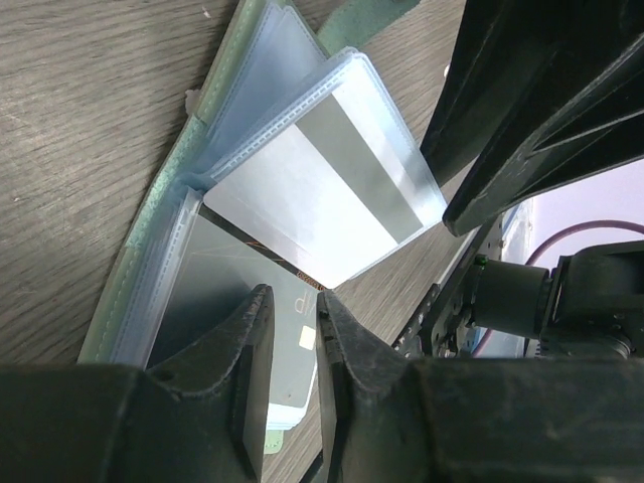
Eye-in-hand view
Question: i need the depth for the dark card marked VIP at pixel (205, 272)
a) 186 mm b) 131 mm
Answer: b

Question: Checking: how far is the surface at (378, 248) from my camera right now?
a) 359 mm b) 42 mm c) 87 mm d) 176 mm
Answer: d

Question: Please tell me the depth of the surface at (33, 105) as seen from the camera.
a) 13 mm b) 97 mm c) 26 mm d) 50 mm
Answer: b

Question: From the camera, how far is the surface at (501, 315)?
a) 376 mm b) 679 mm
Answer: a

